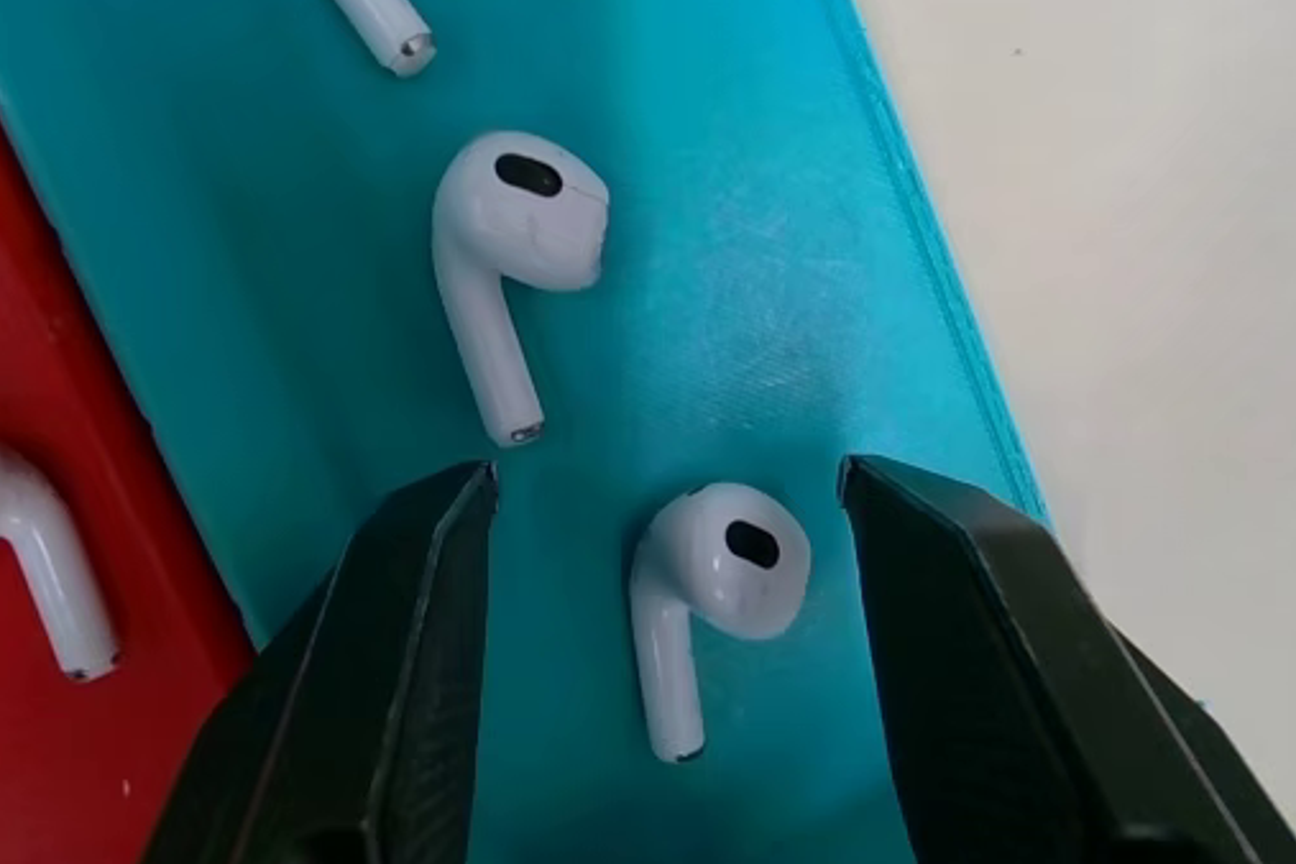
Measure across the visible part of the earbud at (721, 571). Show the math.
Real span: about 2.5 cm
Opposite edges: (640, 685), (774, 499)
Span in the image = sqrt((774 - 640)^2 + (685 - 499)^2) = 229 px
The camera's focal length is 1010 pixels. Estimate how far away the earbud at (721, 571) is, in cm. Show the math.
Distance from the camera = focal length * real span / span in the image = 1010 * 2.5 / 229 = 11.0 cm
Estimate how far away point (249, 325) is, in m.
0.097
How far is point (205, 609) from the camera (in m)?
0.106
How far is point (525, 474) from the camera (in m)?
0.110
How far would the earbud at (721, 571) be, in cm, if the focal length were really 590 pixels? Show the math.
Distance from the camera = focal length * real span / span in the image = 590 * 2.5 / 229 = 6.4 cm
